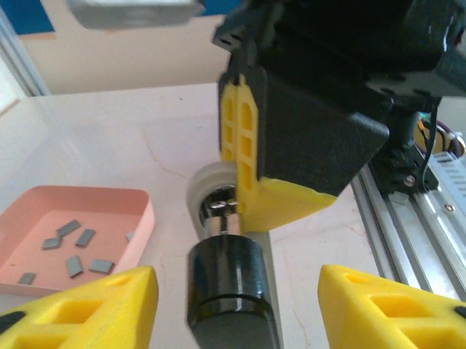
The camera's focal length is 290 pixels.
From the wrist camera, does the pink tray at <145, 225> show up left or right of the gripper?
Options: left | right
left
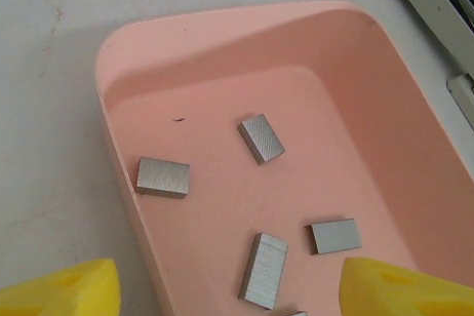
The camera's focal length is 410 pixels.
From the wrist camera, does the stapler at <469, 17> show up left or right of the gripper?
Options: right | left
right
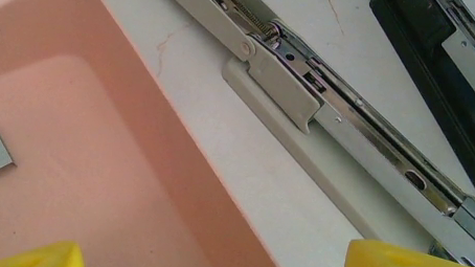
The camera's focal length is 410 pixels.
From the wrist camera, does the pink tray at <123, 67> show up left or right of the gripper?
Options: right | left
left
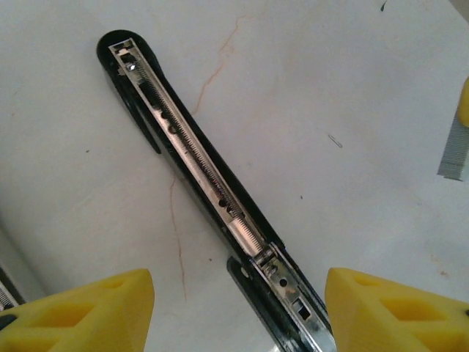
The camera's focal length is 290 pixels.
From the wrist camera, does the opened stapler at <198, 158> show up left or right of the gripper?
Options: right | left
left
